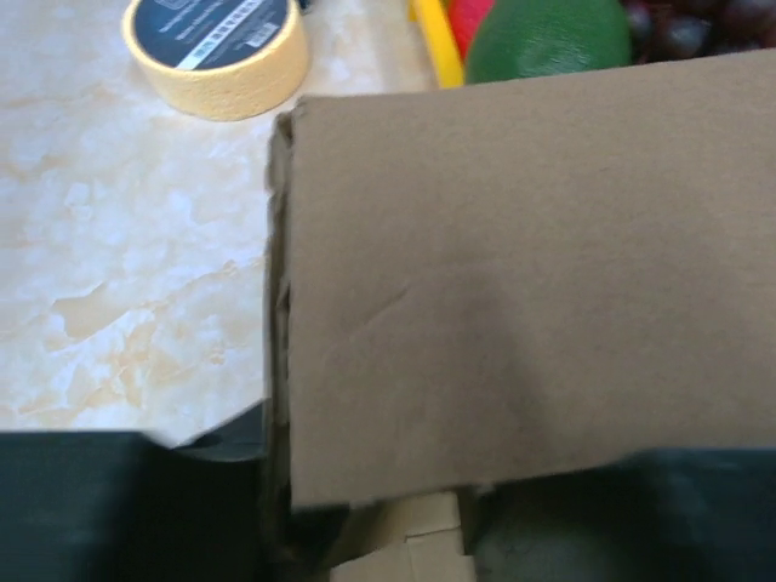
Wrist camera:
Question: For someone standing in front of the camera and facing it, is the cardboard @ (524, 269) to their left or right?
Options: left | right
Answer: left

Question: Which side border of the image, left or right, has less space between it and the tape roll?
Options: right | left
Answer: left

Question: If I flick the tape roll sideways toward whichever left-or-right border of the image is farthest, does it go right or left?
Options: right | left
Answer: right

Question: Dragging the cardboard @ (524, 269) to the right in the image: away from the centre or toward the centre?
Options: away from the centre | toward the centre
Answer: away from the centre

